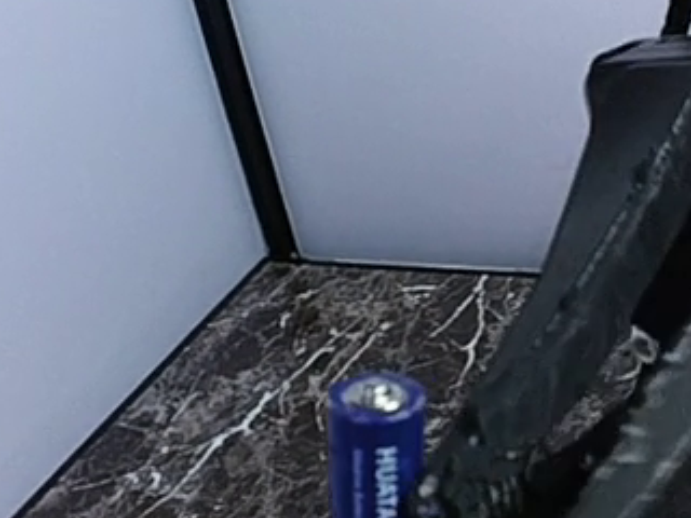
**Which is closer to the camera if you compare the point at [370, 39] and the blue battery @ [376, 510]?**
Going with the blue battery @ [376, 510].

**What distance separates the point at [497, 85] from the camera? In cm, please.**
Depth: 78 centimetres.

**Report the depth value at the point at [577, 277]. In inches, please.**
Roughly 3 inches.

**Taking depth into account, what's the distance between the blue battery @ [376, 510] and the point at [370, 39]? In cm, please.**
Estimated: 80 centimetres.

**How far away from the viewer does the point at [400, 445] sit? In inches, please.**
It's 3 inches away.

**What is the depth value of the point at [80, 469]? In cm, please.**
Approximately 69 centimetres.

